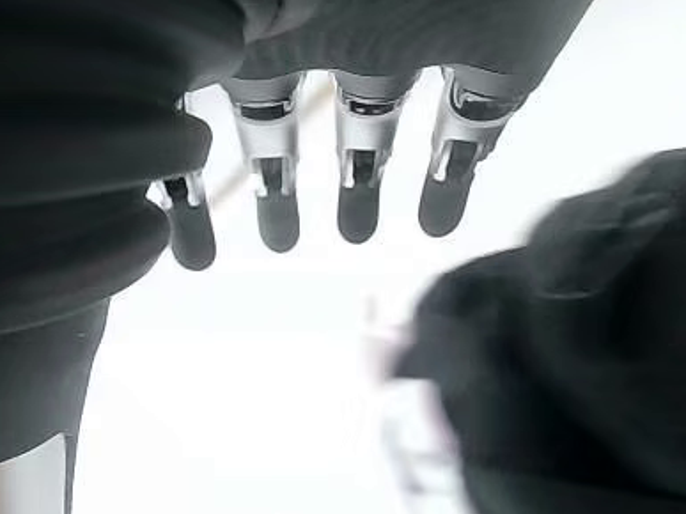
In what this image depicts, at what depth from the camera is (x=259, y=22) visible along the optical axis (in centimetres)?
7.1

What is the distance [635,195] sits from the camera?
184mm

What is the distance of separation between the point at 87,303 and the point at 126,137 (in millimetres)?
17

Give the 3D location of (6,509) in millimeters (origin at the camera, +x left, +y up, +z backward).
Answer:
(38, -28, -58)

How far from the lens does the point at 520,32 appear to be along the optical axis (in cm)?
10.0

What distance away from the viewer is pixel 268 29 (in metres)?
0.079

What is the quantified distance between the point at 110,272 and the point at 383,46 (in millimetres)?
62

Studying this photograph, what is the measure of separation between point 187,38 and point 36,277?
2.8 centimetres

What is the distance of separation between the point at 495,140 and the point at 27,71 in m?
0.125

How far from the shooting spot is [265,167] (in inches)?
5.99

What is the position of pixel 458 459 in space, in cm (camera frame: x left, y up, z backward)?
(-3.8, -6.6, -17.8)

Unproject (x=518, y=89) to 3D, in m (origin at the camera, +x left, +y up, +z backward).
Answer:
(-0.035, 0.033, -0.124)

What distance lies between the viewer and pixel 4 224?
0.163 feet

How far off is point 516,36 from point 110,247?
0.075 meters

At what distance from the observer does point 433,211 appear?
17.0 cm

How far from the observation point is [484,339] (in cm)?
20.3

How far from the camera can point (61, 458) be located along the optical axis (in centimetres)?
6.4
